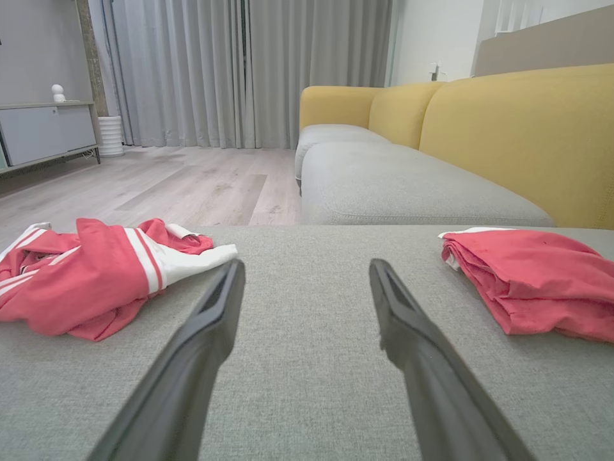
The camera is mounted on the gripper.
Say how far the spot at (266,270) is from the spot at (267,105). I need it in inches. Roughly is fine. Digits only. 143
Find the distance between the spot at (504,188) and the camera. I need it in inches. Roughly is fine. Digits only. 34
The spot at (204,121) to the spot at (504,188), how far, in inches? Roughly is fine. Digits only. 138
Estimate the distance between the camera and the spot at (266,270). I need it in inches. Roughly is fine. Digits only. 13
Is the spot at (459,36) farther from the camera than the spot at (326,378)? Yes.
